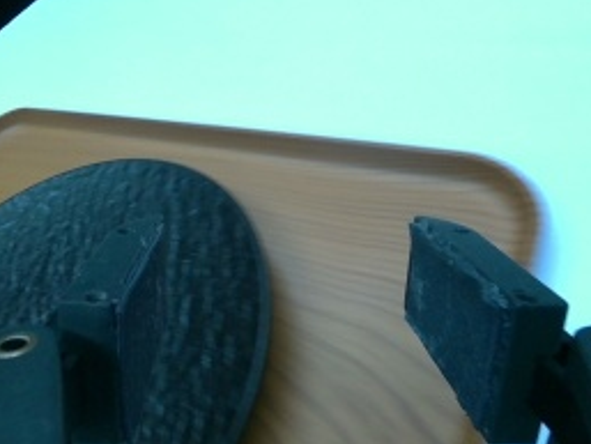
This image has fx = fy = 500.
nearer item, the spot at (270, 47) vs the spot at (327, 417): spot at (327, 417)
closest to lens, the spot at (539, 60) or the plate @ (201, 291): plate @ (201, 291)
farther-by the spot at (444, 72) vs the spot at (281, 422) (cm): 10
